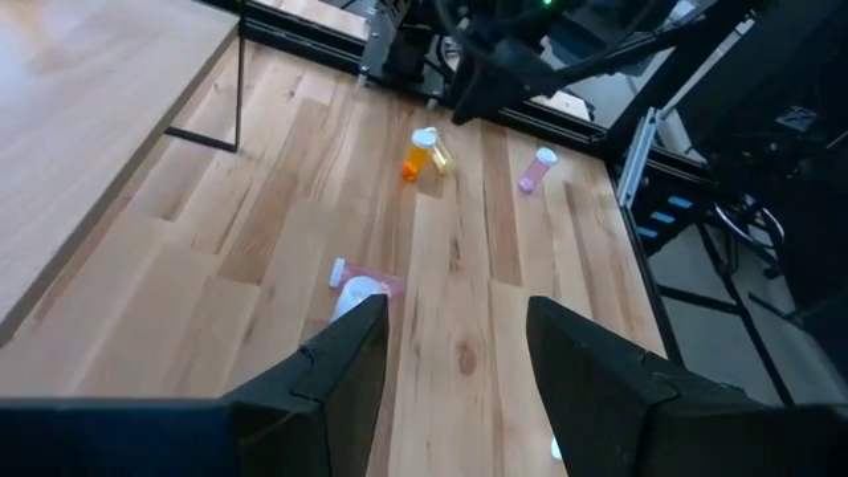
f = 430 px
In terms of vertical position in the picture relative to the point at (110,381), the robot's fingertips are further up.
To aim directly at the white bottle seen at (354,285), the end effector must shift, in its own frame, down.
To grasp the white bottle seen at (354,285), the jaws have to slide left.
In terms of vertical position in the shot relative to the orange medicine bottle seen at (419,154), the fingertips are further down.
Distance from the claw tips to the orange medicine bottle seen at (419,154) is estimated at 16 inches.
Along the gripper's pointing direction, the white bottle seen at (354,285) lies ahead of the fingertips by 8 inches.
